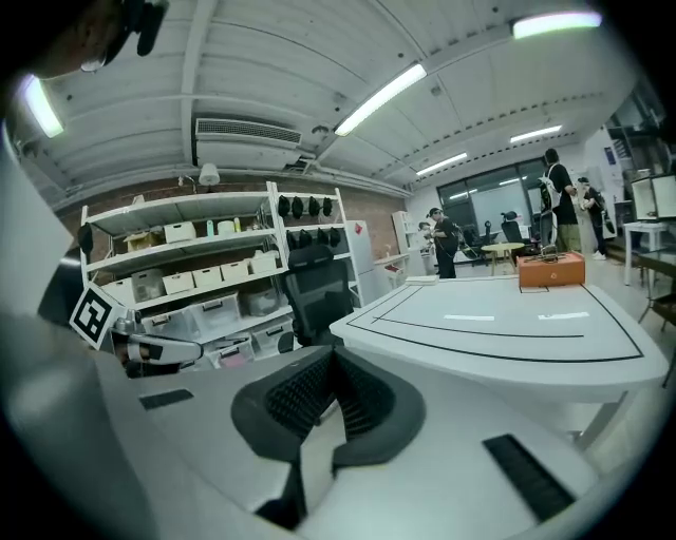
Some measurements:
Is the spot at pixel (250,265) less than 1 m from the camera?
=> no
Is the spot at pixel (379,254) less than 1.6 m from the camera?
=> no
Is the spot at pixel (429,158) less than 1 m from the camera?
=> no
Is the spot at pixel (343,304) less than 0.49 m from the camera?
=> no
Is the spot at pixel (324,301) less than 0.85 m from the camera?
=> no
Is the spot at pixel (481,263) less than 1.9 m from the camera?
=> no
